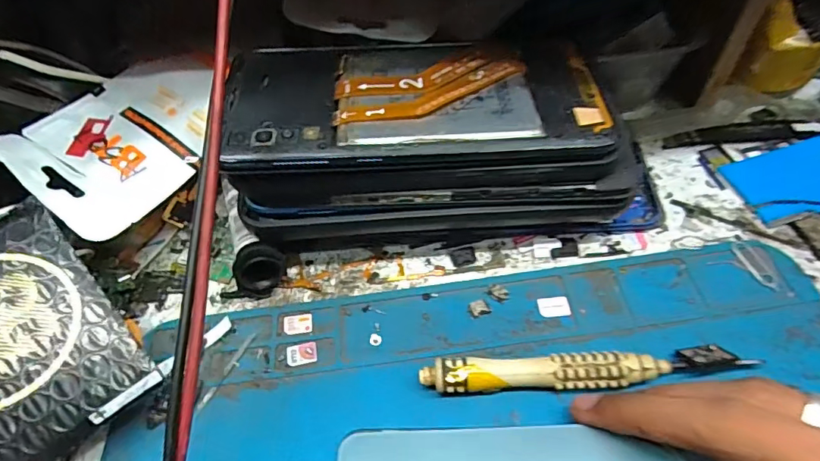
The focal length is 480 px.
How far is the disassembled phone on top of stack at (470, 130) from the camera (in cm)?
20.2
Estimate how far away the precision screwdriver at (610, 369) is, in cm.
18.6
